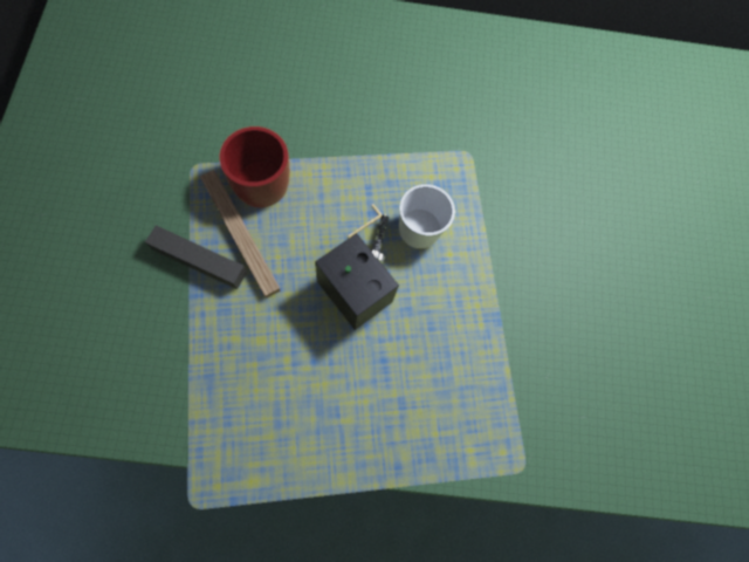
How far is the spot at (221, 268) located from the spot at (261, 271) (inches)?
1.7
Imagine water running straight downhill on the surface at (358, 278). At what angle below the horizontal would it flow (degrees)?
0
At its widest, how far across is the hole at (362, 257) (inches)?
0.5
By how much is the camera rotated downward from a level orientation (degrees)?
72
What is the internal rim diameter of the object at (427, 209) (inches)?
2.2
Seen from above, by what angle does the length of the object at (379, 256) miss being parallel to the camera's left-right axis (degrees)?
75
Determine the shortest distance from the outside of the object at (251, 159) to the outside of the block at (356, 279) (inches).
4.0
